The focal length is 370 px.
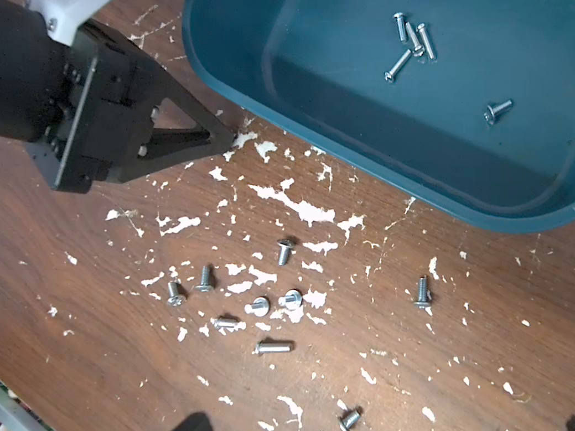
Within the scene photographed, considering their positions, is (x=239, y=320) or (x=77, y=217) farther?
(x=77, y=217)

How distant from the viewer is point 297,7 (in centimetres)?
28.0

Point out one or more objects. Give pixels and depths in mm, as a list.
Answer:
- dark teal storage box (428, 172): 216 mm

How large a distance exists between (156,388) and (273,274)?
116 millimetres

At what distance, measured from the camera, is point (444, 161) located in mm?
213

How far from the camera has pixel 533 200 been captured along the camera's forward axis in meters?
0.18

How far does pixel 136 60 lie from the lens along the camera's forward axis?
202 mm

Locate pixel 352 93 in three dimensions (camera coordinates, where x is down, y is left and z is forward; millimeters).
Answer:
(-76, -45, 250)

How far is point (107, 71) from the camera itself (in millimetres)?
192

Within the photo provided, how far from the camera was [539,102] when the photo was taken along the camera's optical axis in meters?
0.19

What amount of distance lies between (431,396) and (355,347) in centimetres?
5.3

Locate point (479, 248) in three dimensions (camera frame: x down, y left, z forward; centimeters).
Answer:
(1.8, -11.2, 19.9)

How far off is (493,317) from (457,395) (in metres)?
0.05

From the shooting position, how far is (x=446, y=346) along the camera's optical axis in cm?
20.0

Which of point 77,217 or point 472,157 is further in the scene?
point 77,217

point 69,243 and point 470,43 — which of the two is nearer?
point 470,43

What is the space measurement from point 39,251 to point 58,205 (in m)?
0.04

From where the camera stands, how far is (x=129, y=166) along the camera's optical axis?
0.719 feet
